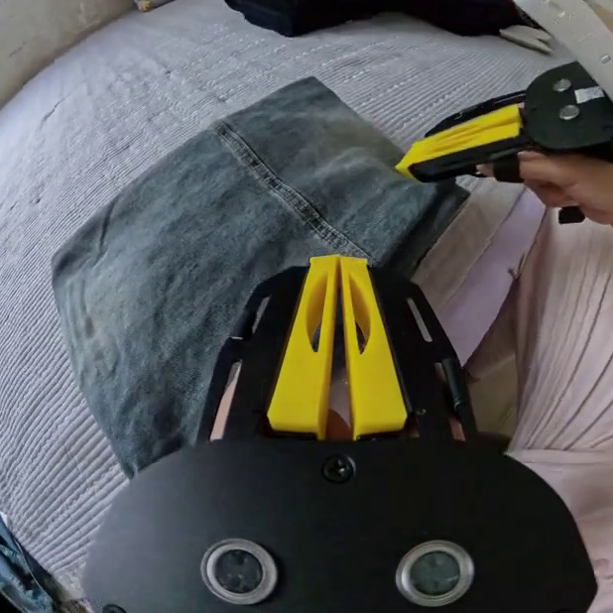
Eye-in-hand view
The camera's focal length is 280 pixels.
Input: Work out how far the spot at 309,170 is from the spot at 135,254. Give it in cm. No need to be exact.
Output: 18
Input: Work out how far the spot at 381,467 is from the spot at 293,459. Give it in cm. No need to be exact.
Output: 2
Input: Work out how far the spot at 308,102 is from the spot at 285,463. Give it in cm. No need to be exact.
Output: 32
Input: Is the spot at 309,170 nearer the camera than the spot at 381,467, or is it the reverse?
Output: spot at 381,467
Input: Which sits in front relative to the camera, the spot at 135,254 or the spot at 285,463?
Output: spot at 285,463
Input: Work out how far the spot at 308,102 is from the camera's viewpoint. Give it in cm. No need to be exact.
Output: 25
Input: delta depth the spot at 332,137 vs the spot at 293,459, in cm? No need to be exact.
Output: 18
